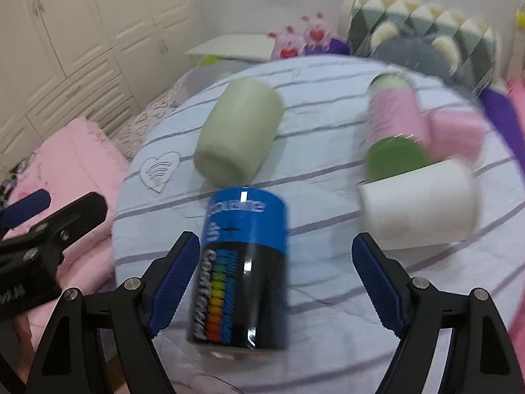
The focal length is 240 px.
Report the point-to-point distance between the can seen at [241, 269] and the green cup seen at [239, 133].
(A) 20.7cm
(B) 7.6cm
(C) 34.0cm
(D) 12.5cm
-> (D) 12.5cm
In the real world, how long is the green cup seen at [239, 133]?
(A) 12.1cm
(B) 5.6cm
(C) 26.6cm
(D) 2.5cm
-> (A) 12.1cm
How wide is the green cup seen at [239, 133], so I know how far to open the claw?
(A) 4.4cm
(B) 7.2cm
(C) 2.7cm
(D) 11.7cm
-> (B) 7.2cm
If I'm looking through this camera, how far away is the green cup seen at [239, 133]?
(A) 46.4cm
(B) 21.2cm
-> (B) 21.2cm
